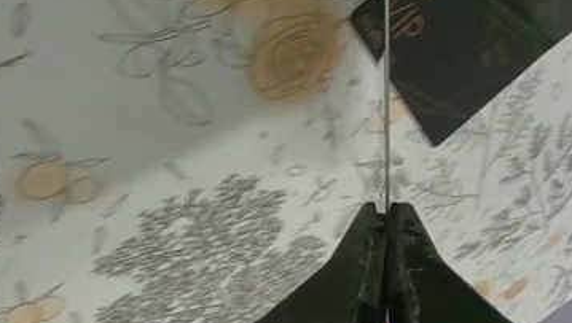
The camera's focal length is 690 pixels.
**Question:** How far is the surface at 529,91 from the spot located at 384,102? Roughly is fine.
**Answer:** 8 centimetres

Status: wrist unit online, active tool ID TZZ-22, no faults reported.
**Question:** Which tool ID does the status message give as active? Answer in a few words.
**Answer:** TZZ-22

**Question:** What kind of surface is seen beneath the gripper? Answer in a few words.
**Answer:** A pale, plant-patterned surface

**Question:** please estimate depth for the surface at 529,91
Roughly is fine.
**Answer:** 26 centimetres

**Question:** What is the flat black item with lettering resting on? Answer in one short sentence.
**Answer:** It is resting on the pale surface with a floral pattern.

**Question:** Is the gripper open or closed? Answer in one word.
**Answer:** Closed

